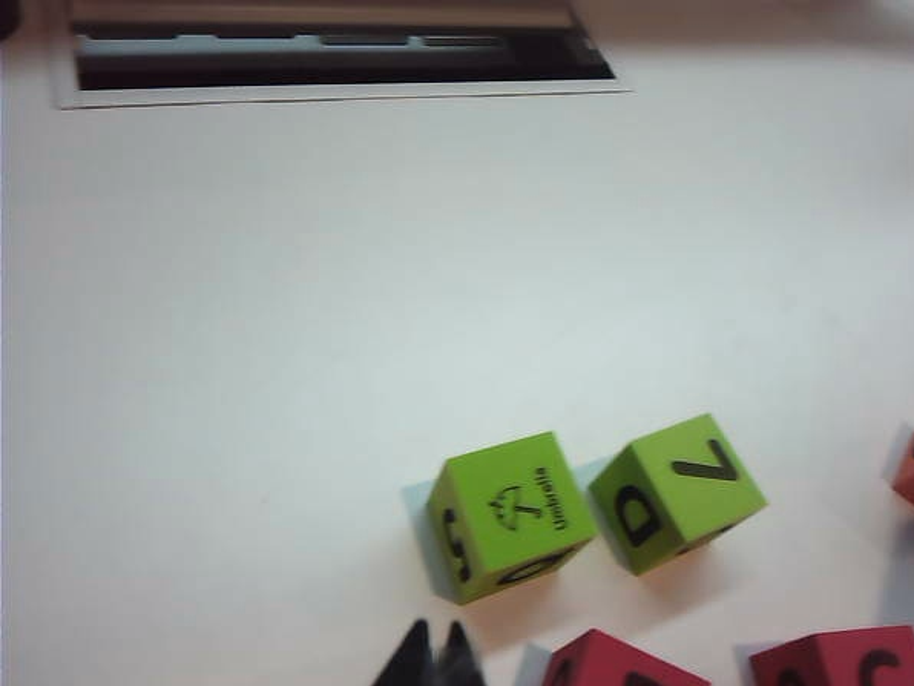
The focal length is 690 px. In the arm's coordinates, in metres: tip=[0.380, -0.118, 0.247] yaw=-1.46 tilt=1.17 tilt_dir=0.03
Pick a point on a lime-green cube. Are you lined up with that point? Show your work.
Lime-green cube: at (509, 513)
Spot straight below the gripper: below the picture
Offset right in the picture ≈ 0.043 m
Offset up in the picture ≈ 0.099 m
Picture right, in the arm's axes = (cos(yaw), sin(yaw)) = (cos(-1.46), sin(-1.46)) = (0.111, -0.994)
Picture up, in the arm's axes = (-sin(yaw), cos(yaw)) = (0.994, 0.111)
Move = offset right × picture right + offset up × picture up = 0.043 × (0.111, -0.994) + 0.099 × (0.994, 0.111) = (0.103, -0.032) m
New position = tip + move = (0.380, -0.118) + (0.103, -0.032) = (0.483, -0.150) m
Length of the move = √(0.103² + (-0.032)²) = 0.108 m
Lined up (within 0.02 m)? 0.108 ≥ 0.02, so no
